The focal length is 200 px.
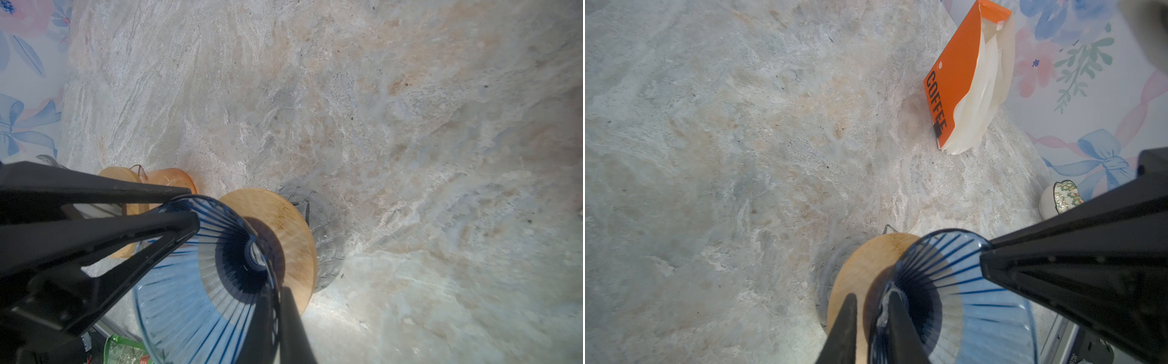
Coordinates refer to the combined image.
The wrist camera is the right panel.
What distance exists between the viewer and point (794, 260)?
0.719 feet

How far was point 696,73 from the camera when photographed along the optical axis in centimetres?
23.1

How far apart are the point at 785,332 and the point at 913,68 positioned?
15.80 inches

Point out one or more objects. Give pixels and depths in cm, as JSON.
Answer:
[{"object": "wall", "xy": [1077, 103], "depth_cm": 40.7}, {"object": "white paper coffee filters", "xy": [982, 103], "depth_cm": 27.7}]

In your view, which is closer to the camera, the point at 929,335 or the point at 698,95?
the point at 929,335

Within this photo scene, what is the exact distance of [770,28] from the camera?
0.280 m

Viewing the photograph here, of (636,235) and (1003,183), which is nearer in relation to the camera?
(636,235)

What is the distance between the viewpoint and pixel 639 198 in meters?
0.186

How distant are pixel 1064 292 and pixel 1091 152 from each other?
1.631ft

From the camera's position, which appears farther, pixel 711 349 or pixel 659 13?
pixel 659 13

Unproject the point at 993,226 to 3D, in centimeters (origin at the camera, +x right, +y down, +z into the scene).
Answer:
(20.0, 6.3, 33.9)

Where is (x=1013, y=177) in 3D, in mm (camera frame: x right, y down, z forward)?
(270, -15, 391)

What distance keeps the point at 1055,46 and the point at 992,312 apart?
0.509 meters

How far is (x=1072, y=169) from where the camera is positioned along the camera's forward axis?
0.457 meters

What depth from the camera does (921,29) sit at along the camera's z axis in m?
0.402

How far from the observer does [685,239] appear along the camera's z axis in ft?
0.625

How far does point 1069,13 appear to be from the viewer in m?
0.364

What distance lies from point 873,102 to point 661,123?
0.246 meters
